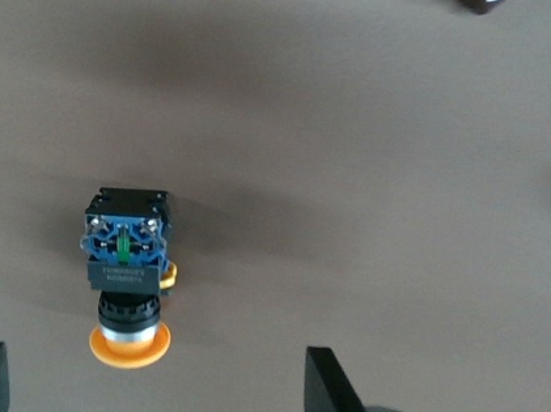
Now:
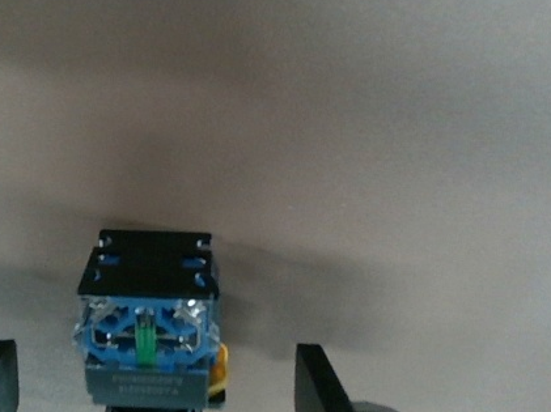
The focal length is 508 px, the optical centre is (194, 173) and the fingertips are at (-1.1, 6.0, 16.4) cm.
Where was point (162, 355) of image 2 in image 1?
[133, 255]
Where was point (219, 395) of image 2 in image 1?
[169, 291]
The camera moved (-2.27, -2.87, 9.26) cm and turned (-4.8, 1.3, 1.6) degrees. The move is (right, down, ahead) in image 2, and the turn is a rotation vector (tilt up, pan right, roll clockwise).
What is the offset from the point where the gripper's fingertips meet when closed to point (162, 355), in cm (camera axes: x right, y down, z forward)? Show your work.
Same point in image 1: (133, 255)
Lens distortion: small
With the camera's turn undone = (133, 255) rotated by (4.8, -1.3, -1.6) degrees = (124, 214)
Parallax in y = 214 - 355 = -141 px
Pixels from centre = 214 - 173 = 41 px
Depth = (focal length × move down - pixels from centre × move ahead) / parallax = (508 × (-2.87) - 41 × 9.26) / (-141) = (-1457.96 - 379.66) / (-141) = -1837.62 / (-141) = 13.0 cm
Right of the camera = (x - centre x) × depth / focal length = (162 - 194) × 13.0 / 508 = -0.8 cm
Down from the camera = (y - centre y) × depth / focal length = (355 - 173) × 13.0 / 508 = 4.7 cm
Offset = (right, down, depth) - fingertips = (-0.8, 4.7, 13.0) - (-1.1, 6.0, 16.4) = (0.3, -1.3, -3.4) cm
Between the fingers? maybe
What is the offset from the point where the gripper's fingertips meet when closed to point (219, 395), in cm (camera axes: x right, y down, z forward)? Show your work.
Same point in image 1: (169, 291)
Lens distortion: small
With the camera's turn undone = (169, 291) rotated by (4.8, -1.3, -1.6) degrees = (161, 248)
Parallax in y = 248 - 395 = -147 px
Pixels from centre = 248 - 173 = 75 px
Depth = (focal length × move down - pixels from centre × move ahead) / parallax = (508 × (-2.87) - 75 × 9.26) / (-147) = (-1457.96 - 694.5) / (-147) = -2152.46 / (-147) = 14.6 cm
Right of the camera = (x - centre x) × depth / focal length = (219 - 194) × 14.6 / 508 = 0.7 cm
Down from the camera = (y - centre y) × depth / focal length = (395 - 173) × 14.6 / 508 = 6.4 cm
Offset = (right, down, depth) - fingertips = (0.7, 6.4, 14.6) - (-1.1, 6.0, 16.4) = (1.8, 0.4, -1.8) cm
Between the fingers? yes
